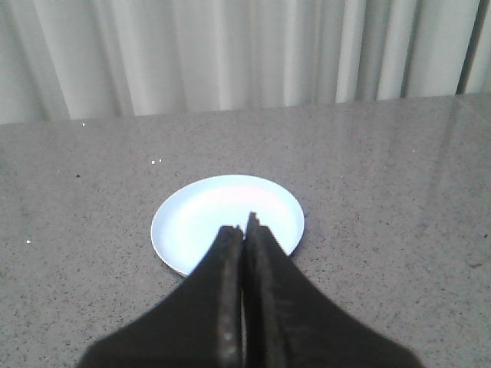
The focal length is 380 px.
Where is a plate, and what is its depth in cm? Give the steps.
Location: (188, 220)
Edge pixels: (151, 235), (300, 206)
Size in the image = √((300 − 151)² + (235 − 206)²) = 152 px
True size ≈ 18.5 cm
Depth = focal length × true size ÷ size in the image = 380 × 18.5 ÷ 152 = 46.2 cm
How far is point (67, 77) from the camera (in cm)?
69.6
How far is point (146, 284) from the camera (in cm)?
40.8
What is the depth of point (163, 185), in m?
0.556
